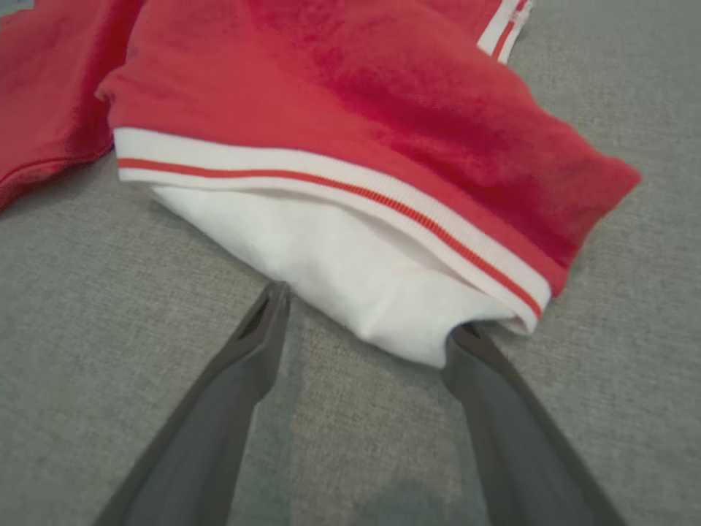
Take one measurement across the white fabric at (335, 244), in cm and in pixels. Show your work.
Physical span: about 3.1 cm
Edges: (300, 298), (356, 212)
Apparent span = sqrt((356 - 300)^2 + (298 - 212)^2) = 103 px
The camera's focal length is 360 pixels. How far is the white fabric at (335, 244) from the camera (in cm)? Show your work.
Distance from the camera = focal length * physical span / apparent span = 360 * 3.1 / 103 = 10.8 cm
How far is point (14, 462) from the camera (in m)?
0.101
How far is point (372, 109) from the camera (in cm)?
11.9
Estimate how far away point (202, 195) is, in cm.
11.8
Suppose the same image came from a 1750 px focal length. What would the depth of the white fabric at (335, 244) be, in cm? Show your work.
Distance from the camera = focal length * physical span / apparent span = 1750 * 3.1 / 103 = 52.7 cm
